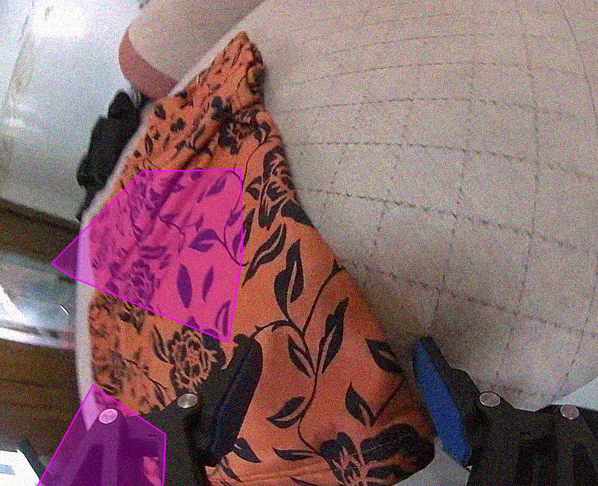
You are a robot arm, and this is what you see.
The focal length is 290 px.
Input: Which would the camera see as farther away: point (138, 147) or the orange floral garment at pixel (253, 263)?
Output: point (138, 147)
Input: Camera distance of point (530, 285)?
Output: about 3.4 inches
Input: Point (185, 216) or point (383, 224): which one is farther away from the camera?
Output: point (185, 216)
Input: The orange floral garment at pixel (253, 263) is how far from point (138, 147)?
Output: about 12.2 inches
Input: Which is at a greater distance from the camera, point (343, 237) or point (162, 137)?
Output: point (162, 137)
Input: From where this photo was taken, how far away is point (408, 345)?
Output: about 4.4 inches
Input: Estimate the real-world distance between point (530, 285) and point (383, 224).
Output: about 2.9 inches
